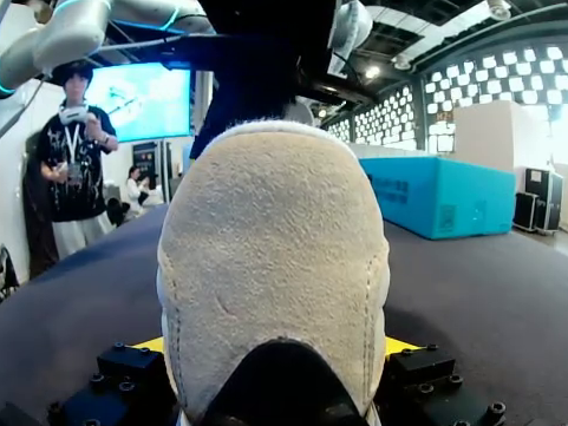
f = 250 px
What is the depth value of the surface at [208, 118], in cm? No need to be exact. 14 centimeters
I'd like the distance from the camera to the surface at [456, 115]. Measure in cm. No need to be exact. 467 centimeters
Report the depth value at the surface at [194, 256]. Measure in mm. 58 millimeters
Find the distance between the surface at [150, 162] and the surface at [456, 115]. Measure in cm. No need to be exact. 686 centimeters
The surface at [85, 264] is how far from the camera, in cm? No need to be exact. 28 centimeters
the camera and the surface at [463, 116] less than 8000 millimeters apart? Yes
